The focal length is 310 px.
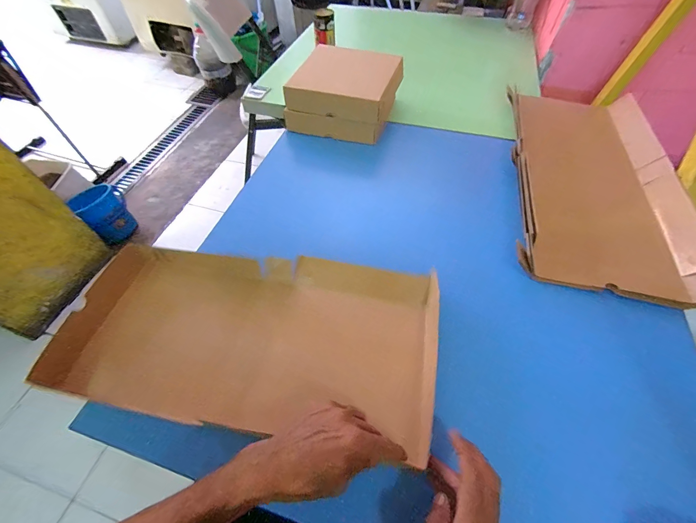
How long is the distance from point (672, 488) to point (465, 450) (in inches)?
15.26

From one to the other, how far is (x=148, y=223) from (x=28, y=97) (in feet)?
2.735

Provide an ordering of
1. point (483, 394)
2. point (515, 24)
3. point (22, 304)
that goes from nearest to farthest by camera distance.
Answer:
point (483, 394) → point (515, 24) → point (22, 304)

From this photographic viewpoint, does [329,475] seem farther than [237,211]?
No

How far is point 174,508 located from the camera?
0.273m

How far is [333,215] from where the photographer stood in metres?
0.837

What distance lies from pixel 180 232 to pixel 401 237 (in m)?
1.407

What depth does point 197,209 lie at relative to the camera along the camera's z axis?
1796mm

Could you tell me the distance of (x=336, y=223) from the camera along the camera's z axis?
84.1cm

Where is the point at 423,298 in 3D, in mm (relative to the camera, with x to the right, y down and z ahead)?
(118, 59, 482)

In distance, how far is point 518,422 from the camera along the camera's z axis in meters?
0.666

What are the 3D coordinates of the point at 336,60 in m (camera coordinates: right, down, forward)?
(-0.028, -0.485, 0.741)

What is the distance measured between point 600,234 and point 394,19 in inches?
47.05

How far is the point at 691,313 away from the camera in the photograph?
1.098 meters

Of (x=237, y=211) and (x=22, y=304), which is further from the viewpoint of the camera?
(x=22, y=304)

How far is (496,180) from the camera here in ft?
2.664

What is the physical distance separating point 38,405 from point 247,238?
47.73 inches

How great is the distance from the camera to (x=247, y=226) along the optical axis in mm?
670

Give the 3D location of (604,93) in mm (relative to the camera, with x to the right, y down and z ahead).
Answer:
(750, -489, 899)

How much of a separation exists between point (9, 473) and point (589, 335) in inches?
73.98

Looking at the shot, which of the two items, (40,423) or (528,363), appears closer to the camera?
(528,363)

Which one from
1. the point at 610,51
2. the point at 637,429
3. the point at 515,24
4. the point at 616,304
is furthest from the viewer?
the point at 515,24

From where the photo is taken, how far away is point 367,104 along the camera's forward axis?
2.150 ft
